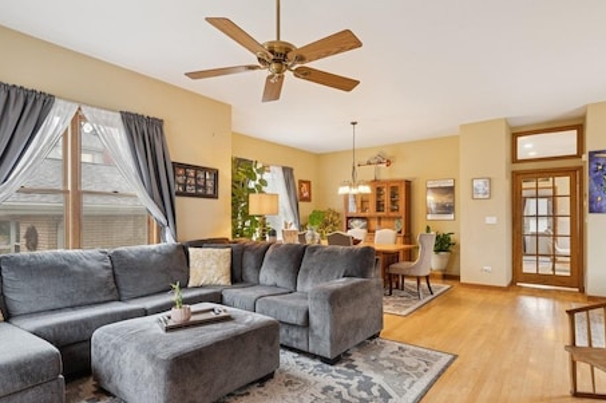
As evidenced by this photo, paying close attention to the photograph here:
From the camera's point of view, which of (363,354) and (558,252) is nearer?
(363,354)

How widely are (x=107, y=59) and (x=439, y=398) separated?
426 centimetres

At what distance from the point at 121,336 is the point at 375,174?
6064 mm

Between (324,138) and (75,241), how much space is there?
459 cm

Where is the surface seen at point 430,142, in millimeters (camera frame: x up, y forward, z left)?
(1150, 6786, -2527)

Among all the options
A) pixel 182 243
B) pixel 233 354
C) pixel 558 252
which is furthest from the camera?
pixel 558 252

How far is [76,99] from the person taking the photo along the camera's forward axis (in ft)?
11.2

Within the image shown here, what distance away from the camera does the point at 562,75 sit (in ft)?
12.4

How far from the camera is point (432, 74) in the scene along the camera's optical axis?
3768 millimetres

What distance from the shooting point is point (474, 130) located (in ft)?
18.5

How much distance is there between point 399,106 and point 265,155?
2.91 meters

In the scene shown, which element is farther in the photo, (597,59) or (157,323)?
(597,59)

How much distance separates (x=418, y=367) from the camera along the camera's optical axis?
264 cm

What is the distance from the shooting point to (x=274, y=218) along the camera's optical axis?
716cm

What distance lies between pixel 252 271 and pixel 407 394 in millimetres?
2168

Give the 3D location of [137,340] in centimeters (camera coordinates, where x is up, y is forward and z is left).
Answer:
(-87, 208, 103)

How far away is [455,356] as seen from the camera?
285 cm

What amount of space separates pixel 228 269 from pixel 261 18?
2.51 m

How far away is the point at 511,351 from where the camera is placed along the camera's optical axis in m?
2.94

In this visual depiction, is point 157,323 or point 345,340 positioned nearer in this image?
point 157,323

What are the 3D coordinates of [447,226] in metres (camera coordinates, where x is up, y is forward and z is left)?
(-0.51, 6.49, -2.78)

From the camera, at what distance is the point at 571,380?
2.18m

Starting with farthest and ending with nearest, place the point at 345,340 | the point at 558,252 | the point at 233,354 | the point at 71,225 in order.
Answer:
the point at 558,252, the point at 71,225, the point at 345,340, the point at 233,354
